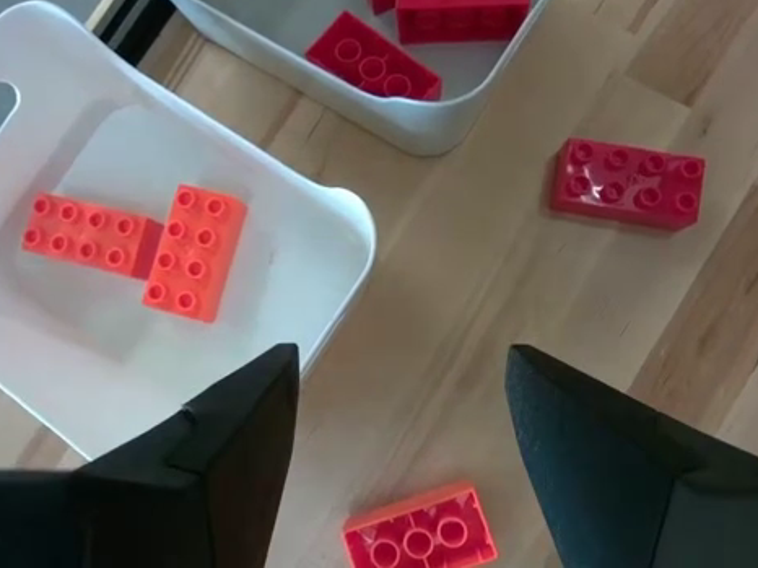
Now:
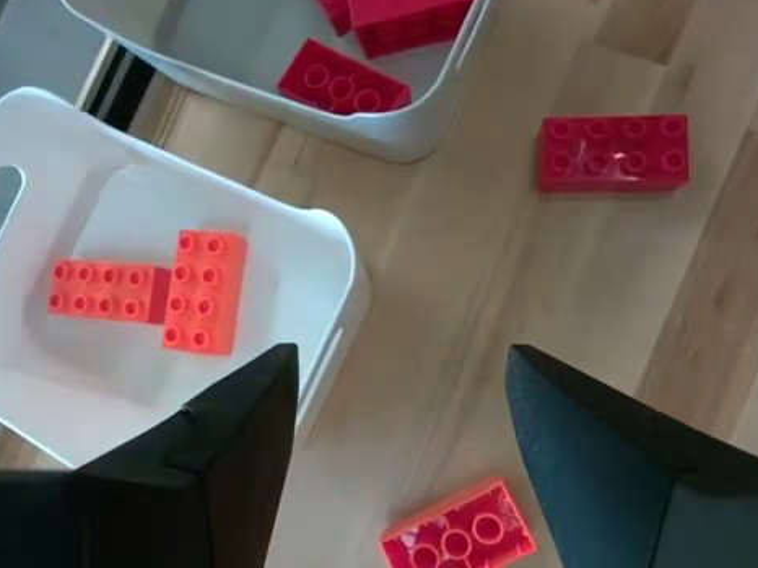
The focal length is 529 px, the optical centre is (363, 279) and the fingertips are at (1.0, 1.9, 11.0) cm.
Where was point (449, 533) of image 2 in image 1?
[413, 531]
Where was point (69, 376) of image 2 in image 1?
[33, 318]
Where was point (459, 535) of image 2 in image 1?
[423, 535]
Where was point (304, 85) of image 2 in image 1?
[335, 57]
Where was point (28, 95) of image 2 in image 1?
[40, 9]
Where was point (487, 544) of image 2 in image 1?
[449, 546]
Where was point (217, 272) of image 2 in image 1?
[214, 235]
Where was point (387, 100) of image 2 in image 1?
[419, 89]
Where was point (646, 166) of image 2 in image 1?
[660, 203]
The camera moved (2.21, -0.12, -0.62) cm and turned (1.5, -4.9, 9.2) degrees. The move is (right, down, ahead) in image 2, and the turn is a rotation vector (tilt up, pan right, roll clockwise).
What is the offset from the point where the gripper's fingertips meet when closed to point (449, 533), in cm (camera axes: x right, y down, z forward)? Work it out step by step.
Match in image 1: (413, 531)
Lens distortion: small
With the camera's turn undone = (413, 531) rotated by (-1.5, 4.9, -9.2) degrees = (502, 537)
Parallax in x = 502 - 449 = 53 px
Pixels from centre = 502 - 363 = 139 px
Depth = (focal length * move right - pixels from centre * move ahead) / parallax = (529 * 2.21 - 139 * (-0.62)) / 53 = (1169.09 - (-86.18)) / 53 = 1255.27 / 53 = 23.7 cm
Right of the camera = (x - centre x) * depth / focal length = (449 - 363) * 23.7 / 529 = 3.9 cm
Down from the camera = (y - centre y) * depth / focal length = (533 - 279) * 23.7 / 529 = 11.4 cm
From the fingertips = (right, down, depth) - fingertips = (3.9, 11.4, 23.7) - (1.0, 1.9, 11.0) = (2.9, 9.5, 12.7) cm
Between the fingers? no
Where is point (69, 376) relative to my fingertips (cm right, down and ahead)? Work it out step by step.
Match in image 1: (33, 318)
Lens distortion: small
With the camera's turn undone = (33, 318) rotated by (-1.5, 4.9, -9.2) degrees = (103, 376)
Parallax in x = 103 - 69 = 34 px
Pixels from centre = 103 - 363 = -260 px
Depth = (focal length * move right - pixels from centre * move ahead) / parallax = (529 * 2.21 - (-260) * (-0.62)) / 34 = (1169.09 - 161.2) / 34 = 1007.89 / 34 = 29.6 cm
Right of the camera ≈ -16.6 cm
Down from the camera ≈ 5.5 cm
From the fingertips = (right, down, depth) - fingertips = (-16.6, 5.5, 29.6) - (1.0, 1.9, 11.0) = (-17.6, 3.6, 18.6) cm
Between the fingers? no
